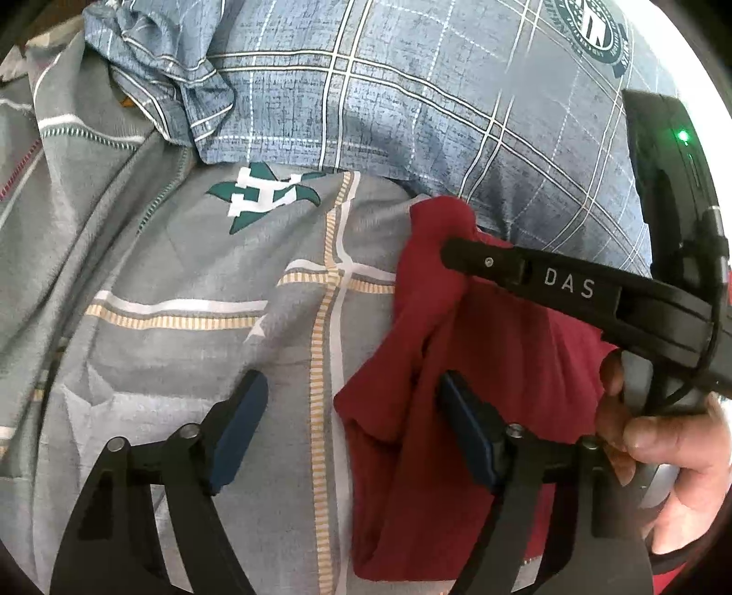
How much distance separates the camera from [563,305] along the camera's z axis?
0.068 meters

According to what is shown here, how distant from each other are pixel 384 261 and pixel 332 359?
0.269 ft

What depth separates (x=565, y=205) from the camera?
241 millimetres

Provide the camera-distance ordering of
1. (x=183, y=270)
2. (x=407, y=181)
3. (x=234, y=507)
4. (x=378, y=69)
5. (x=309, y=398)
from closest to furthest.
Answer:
1. (x=234, y=507)
2. (x=309, y=398)
3. (x=183, y=270)
4. (x=378, y=69)
5. (x=407, y=181)

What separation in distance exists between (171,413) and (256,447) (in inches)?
1.76

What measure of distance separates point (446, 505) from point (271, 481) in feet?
0.258

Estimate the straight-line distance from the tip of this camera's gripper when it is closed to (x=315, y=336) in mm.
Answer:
28

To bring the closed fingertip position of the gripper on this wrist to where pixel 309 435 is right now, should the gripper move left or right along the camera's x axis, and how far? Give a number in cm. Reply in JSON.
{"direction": "left", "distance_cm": 2.0}

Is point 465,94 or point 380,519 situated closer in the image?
point 380,519

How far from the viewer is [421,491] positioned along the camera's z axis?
9.9cm

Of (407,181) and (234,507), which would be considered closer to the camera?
(234,507)

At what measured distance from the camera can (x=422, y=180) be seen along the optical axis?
24.3 cm

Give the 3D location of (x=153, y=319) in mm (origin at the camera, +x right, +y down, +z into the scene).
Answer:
(-111, 12, 129)

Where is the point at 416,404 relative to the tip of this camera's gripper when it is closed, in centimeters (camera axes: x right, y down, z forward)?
(2.7, 1.0, -1.8)

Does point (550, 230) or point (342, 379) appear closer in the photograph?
point (342, 379)

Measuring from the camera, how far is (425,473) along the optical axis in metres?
0.103

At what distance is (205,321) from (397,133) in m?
0.207

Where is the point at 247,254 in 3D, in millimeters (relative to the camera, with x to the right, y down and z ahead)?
(-65, -27, 163)

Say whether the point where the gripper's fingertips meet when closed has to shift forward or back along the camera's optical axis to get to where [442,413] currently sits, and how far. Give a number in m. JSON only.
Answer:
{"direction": "back", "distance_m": 0.022}

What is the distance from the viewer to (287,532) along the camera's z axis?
90 millimetres

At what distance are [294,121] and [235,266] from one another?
0.152m

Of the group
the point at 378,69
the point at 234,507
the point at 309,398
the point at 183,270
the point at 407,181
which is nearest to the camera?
the point at 234,507

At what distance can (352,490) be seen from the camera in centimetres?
10.8

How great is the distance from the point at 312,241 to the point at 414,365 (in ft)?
0.312

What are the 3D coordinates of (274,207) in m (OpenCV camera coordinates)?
(-0.061, -0.071, 0.205)

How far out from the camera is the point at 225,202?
198 millimetres

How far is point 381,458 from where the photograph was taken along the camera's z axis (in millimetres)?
109
